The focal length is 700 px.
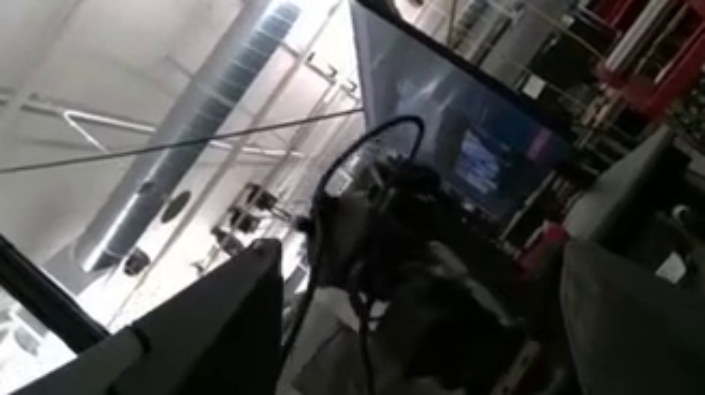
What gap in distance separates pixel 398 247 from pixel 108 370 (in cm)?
40.6

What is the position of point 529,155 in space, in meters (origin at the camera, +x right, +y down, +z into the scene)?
(0.295, -0.071, 1.163)

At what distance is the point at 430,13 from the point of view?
5169mm

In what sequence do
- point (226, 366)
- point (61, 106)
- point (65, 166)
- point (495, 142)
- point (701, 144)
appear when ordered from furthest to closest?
point (65, 166) > point (61, 106) > point (495, 142) > point (701, 144) > point (226, 366)

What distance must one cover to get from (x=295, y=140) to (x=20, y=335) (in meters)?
2.253

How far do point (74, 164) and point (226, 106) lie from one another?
0.914 metres

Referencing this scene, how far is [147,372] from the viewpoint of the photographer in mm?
68

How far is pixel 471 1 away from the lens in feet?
16.967

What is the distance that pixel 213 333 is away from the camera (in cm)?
7.6

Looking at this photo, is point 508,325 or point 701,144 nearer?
point 508,325

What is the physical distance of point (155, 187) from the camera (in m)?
4.071

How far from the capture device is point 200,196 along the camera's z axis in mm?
5110

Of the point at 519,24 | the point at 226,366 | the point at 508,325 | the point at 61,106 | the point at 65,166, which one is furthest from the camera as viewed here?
the point at 519,24

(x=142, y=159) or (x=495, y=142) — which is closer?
(x=495, y=142)

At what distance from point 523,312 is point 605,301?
1.137ft

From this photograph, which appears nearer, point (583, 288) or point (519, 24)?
point (583, 288)

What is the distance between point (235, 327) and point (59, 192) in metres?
4.265

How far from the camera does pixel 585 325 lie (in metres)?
0.097

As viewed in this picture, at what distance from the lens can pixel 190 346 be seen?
0.073 m

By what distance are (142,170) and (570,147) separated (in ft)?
10.864

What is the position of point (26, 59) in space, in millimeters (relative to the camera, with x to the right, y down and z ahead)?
(-1481, -633, 3177)

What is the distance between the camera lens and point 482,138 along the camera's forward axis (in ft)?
4.050

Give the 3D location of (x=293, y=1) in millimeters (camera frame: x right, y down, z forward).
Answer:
(-339, -1136, 3999)
